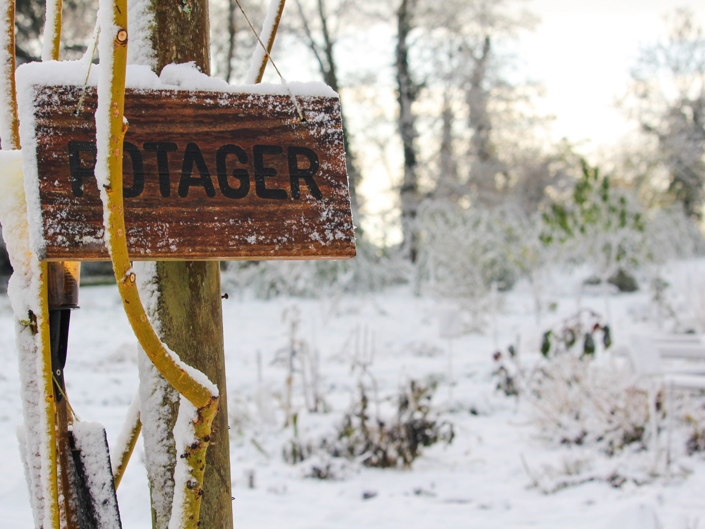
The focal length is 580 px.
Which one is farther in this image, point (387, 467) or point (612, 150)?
point (612, 150)

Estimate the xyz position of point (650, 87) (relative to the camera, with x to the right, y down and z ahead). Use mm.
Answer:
(10315, -6143, 19860)

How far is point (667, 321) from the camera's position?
27.1ft

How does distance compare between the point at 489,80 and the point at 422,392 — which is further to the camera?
the point at 489,80

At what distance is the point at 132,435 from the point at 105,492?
0.15 metres

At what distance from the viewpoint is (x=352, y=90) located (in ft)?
47.0

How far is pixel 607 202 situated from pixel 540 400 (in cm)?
377

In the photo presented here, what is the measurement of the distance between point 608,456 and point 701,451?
0.53 meters

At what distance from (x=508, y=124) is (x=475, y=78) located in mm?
1480

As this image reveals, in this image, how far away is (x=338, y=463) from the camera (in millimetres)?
3200

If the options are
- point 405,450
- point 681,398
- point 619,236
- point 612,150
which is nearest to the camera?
point 405,450

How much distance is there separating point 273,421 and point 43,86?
10.9 ft

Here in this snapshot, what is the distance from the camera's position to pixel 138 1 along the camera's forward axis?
889 millimetres

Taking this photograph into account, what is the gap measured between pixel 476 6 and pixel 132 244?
15186 mm

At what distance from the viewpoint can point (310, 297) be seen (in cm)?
1106

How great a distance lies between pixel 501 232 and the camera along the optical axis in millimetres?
11183

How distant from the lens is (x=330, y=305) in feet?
32.7

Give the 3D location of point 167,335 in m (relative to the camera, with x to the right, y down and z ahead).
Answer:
(-0.28, 0.11, 0.89)

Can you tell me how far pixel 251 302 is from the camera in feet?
36.3

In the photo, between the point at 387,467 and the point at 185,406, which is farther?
the point at 387,467

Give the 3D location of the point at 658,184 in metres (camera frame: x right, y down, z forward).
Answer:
(10.33, -2.69, 19.36)

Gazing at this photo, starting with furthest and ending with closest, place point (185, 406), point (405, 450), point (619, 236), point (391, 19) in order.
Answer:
1. point (391, 19)
2. point (619, 236)
3. point (405, 450)
4. point (185, 406)

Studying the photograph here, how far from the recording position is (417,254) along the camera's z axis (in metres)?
13.1
